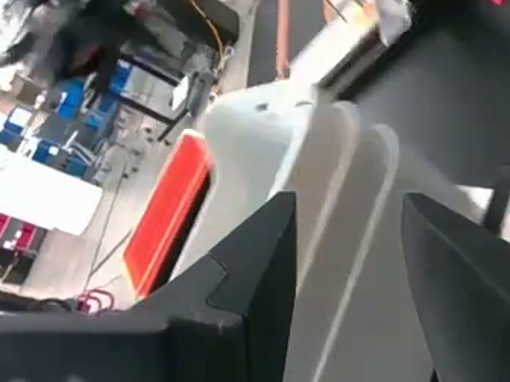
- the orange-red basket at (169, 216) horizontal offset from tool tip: 0.151 metres left
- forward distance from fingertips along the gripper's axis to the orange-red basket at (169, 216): 0.343 metres
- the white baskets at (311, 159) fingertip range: 0.069 metres
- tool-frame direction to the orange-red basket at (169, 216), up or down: down
